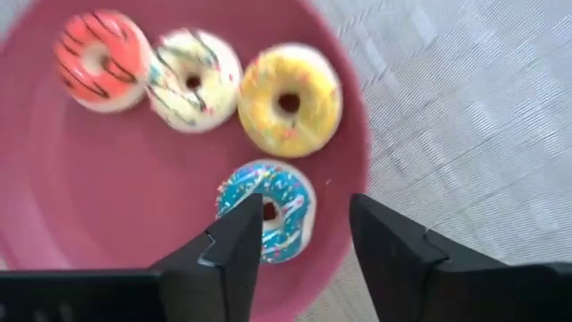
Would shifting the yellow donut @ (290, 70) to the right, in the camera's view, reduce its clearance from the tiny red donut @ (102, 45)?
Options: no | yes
no
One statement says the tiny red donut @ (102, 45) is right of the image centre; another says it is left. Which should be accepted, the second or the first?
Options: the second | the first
the second
